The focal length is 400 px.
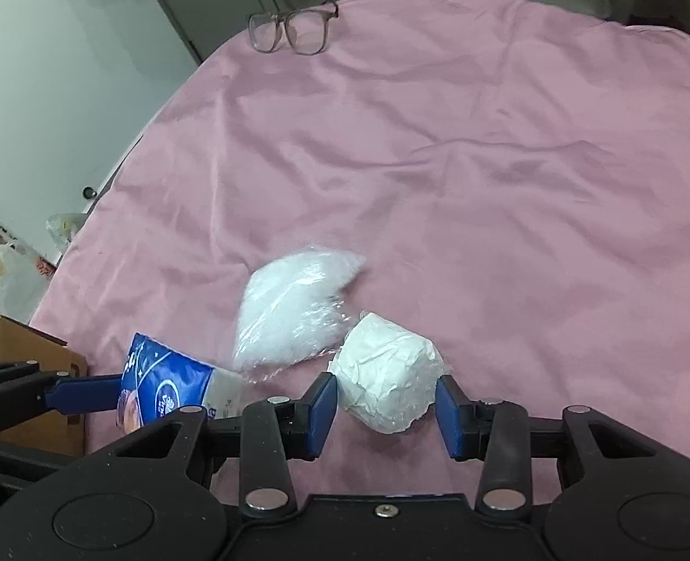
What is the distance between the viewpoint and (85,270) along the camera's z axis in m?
0.344

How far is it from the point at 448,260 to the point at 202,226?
19.5 centimetres

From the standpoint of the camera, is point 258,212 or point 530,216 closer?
point 530,216

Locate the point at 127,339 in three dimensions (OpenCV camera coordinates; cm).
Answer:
(-17.1, 4.5, 28.2)

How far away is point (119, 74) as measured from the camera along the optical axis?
3.706ft

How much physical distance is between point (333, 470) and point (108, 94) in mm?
1454

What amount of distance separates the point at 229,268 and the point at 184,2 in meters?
1.383

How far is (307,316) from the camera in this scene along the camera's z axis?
0.206 m

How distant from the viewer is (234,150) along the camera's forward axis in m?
0.329

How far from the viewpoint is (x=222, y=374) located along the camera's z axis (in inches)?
6.36

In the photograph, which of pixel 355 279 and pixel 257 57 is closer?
pixel 355 279

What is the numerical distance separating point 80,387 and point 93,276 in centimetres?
20.3

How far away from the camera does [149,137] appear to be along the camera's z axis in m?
0.411

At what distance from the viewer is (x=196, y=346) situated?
0.251 metres

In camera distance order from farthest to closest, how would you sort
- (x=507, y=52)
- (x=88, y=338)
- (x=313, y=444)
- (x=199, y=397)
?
1. (x=88, y=338)
2. (x=507, y=52)
3. (x=199, y=397)
4. (x=313, y=444)

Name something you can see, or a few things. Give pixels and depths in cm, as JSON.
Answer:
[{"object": "white paper wad", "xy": [387, 387], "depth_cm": 13.1}]

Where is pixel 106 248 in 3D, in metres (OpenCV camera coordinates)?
(-0.233, -0.031, 0.345)

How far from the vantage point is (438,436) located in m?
0.171
